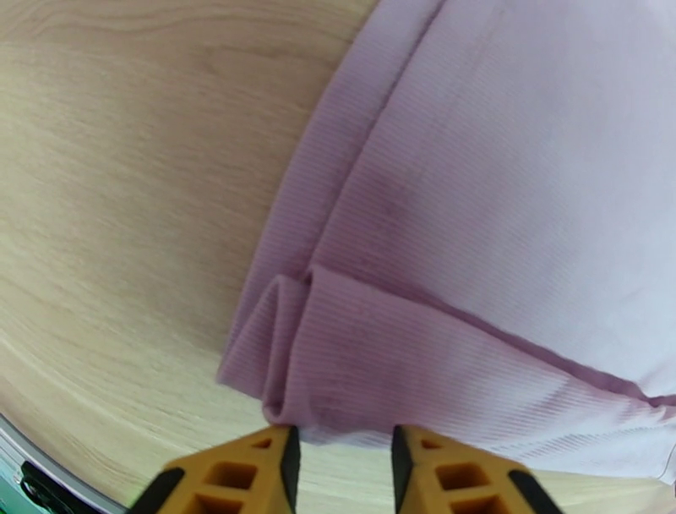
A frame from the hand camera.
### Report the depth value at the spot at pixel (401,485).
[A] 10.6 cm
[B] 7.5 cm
B

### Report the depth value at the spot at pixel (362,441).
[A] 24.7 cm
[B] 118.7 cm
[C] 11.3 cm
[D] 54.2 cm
C

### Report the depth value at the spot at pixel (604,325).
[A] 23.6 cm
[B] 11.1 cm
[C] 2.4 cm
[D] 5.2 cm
B

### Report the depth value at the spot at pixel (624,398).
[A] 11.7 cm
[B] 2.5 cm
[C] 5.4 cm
A

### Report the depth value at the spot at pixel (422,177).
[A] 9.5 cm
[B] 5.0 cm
A

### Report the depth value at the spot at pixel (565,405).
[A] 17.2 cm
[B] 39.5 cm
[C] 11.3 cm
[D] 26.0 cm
C

